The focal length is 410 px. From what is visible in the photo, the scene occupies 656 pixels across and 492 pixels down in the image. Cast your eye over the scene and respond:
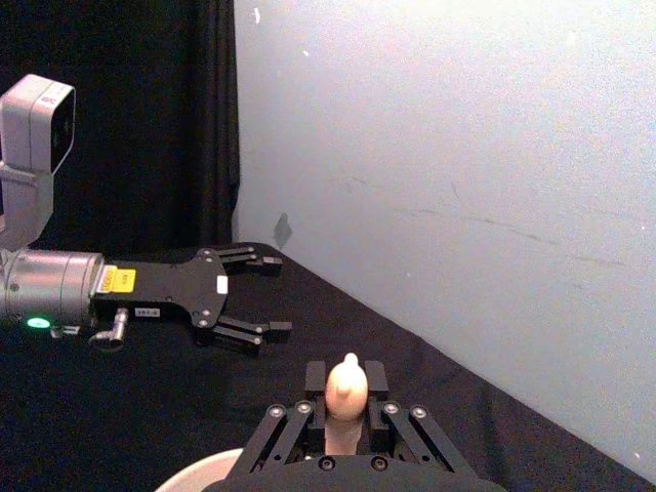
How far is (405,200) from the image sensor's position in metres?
0.540

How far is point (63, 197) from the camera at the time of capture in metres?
0.800

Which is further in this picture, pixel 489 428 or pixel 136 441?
pixel 489 428

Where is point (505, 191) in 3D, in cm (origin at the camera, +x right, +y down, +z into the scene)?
(19.0, -5.8, 42.4)

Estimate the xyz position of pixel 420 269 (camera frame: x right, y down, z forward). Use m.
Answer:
(0.125, 0.030, 0.532)

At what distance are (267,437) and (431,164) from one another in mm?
436

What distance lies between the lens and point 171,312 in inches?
12.23

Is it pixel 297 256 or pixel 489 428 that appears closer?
pixel 489 428

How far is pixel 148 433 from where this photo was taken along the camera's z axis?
346mm

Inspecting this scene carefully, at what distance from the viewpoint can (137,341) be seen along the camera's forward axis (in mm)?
476

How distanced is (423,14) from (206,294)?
0.413 meters

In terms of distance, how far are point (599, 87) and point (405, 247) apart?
10.97 inches

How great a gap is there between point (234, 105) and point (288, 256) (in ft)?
1.214

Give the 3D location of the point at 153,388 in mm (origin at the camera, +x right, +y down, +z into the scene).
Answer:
(-172, 142, 399)

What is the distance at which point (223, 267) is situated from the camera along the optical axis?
1.171 ft

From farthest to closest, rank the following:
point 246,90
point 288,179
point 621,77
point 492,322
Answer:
1. point 246,90
2. point 288,179
3. point 492,322
4. point 621,77

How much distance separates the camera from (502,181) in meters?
0.426

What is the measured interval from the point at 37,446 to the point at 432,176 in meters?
0.474

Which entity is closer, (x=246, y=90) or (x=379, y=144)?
(x=379, y=144)

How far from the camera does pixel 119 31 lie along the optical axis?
779 millimetres

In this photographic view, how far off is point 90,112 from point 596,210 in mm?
858

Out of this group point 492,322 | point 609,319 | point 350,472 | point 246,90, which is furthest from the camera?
point 246,90

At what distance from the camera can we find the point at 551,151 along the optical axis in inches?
15.05
